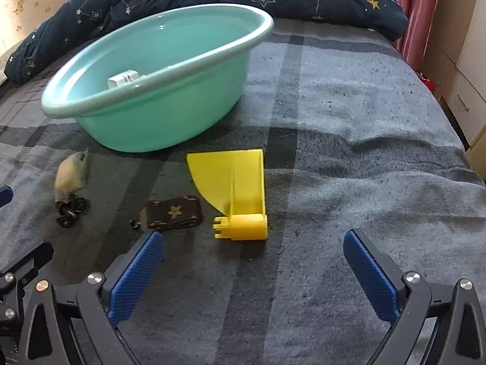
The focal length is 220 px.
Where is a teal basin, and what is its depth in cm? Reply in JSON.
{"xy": [140, 119], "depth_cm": 15.0}
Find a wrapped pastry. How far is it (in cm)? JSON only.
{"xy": [70, 173], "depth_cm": 17.1}
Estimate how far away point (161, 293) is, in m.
0.12
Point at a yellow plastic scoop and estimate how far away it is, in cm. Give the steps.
Position in the image: (237, 191)
Endpoints: (202, 197), (265, 194)
Size in the image = sqrt((265 - 202)^2 + (197 - 194)^2) = 63 px
Physical size ≈ 4.8 cm
Depth = focal length * physical size / size in the image = 220 * 4.8 / 63 = 16.8 cm
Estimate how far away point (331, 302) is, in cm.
11.3
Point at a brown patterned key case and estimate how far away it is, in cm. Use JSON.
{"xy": [173, 212], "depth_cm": 15.2}
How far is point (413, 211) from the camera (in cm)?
13.7
